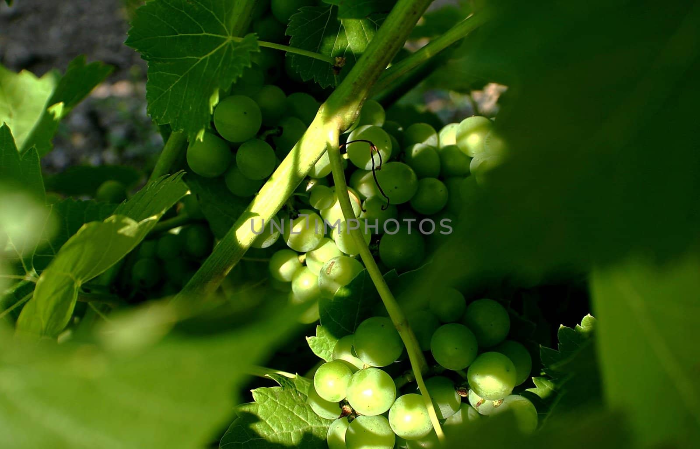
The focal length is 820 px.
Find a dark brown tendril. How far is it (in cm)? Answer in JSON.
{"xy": [373, 167], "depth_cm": 26.3}
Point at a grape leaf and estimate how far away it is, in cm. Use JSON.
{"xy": [95, 255], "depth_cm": 20.8}
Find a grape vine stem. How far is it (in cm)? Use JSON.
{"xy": [381, 284], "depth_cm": 23.2}
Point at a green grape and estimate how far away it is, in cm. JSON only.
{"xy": [371, 391], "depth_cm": 23.2}
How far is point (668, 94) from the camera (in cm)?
15.8
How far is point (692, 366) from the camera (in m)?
0.159
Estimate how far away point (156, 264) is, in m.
0.322
